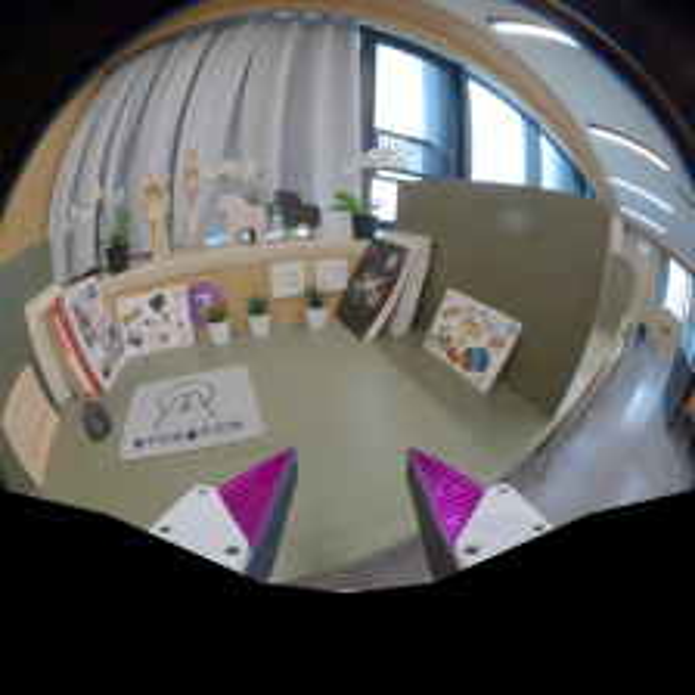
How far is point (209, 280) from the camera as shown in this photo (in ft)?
1.903

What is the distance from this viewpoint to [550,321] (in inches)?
14.33

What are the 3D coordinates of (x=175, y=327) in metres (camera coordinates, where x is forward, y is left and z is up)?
(0.572, 0.427, 0.048)

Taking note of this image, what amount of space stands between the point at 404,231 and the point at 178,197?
77.4 cm

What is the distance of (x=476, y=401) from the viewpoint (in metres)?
0.446

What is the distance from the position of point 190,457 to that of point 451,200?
68.5cm

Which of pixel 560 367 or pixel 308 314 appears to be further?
pixel 308 314

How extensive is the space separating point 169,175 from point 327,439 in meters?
0.692

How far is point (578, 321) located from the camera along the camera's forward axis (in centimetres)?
31.1

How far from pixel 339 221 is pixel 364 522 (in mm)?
1043

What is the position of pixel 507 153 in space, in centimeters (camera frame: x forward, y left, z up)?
(145.8, -129.2, 156.6)

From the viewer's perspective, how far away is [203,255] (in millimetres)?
546

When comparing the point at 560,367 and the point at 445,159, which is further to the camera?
the point at 445,159

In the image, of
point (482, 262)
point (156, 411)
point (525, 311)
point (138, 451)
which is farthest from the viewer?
point (482, 262)

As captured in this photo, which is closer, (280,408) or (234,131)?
(280,408)

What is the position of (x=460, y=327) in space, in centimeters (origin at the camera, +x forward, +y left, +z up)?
(54.0, -23.8, 4.1)

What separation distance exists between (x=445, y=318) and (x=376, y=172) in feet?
3.023

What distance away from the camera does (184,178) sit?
0.559m

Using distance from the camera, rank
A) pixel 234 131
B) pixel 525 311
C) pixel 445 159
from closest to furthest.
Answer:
pixel 525 311 → pixel 234 131 → pixel 445 159

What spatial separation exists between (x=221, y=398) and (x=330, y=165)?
3.108 ft

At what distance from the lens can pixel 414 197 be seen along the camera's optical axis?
0.607m

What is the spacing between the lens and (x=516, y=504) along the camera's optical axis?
7.6 cm

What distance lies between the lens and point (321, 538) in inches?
9.34
